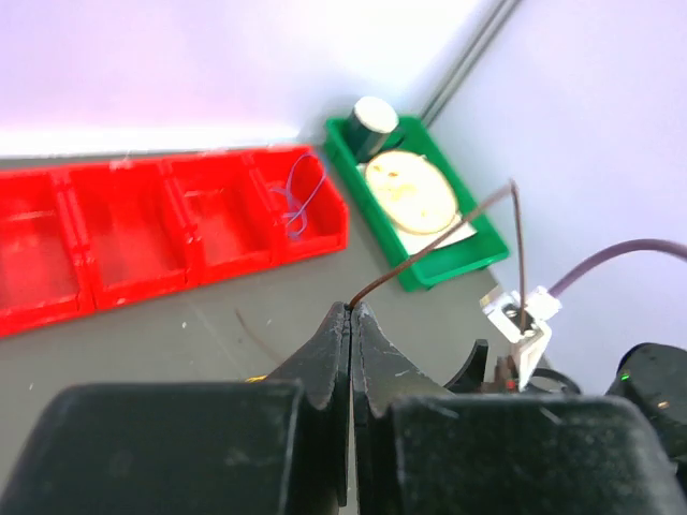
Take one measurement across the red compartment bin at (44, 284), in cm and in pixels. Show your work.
Physical span ≈ 18.2 cm
Opposite edges: (46, 170), (46, 322)
Span in pixels = 322 - 170 = 152 px
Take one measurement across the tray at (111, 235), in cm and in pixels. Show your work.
Physical span ≈ 18.1 cm
Opposite edges: (145, 159), (178, 290)
Span in pixels = sqrt((178 - 145)^2 + (290 - 159)^2) = 135 px
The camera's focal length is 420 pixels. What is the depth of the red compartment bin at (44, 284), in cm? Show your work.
Depth = focal length * physical span / span in pixels = 420 * 18.2 / 152 = 50.3 cm
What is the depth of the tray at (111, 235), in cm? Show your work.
Depth = focal length * physical span / span in pixels = 420 * 18.1 / 135 = 56.3 cm
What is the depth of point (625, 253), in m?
0.686
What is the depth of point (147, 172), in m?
0.564
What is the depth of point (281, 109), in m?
0.767
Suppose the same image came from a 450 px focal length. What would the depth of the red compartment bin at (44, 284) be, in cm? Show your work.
Depth = focal length * physical span / span in pixels = 450 * 18.2 / 152 = 53.9 cm
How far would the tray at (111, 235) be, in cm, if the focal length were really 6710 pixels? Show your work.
Depth = focal length * physical span / span in pixels = 6710 * 18.1 / 135 = 899.6 cm
